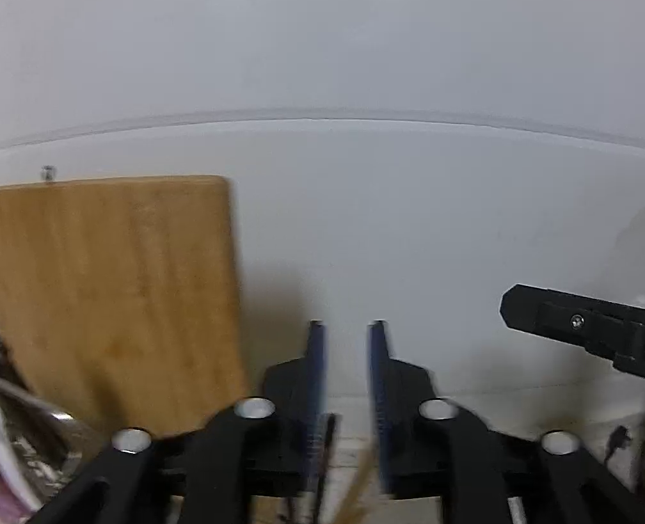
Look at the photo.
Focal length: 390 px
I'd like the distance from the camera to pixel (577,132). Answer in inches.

11 in

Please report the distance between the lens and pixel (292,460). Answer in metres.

0.07 m

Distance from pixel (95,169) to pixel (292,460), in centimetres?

34 cm

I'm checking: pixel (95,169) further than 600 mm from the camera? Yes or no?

no

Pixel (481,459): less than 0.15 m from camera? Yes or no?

yes

